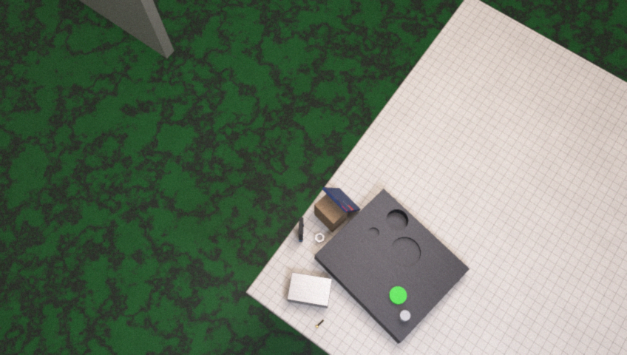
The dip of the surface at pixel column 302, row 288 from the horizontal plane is 0°.
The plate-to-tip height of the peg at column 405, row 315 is 17 mm.
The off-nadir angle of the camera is 20°.
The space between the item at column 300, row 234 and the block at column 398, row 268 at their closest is 37 mm.
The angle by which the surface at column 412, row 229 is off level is 0°.
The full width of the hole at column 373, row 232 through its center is 20 mm.
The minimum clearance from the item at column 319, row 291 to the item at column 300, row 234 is 62 mm.
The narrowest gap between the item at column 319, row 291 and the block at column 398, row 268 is 7 mm.
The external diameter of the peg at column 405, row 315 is 17 mm.
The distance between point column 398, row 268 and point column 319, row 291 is 143 mm.
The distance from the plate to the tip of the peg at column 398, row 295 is 8 mm.
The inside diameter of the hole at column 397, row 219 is 40 mm.
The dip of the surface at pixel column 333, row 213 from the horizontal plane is 0°.
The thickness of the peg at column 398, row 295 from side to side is 29 mm.
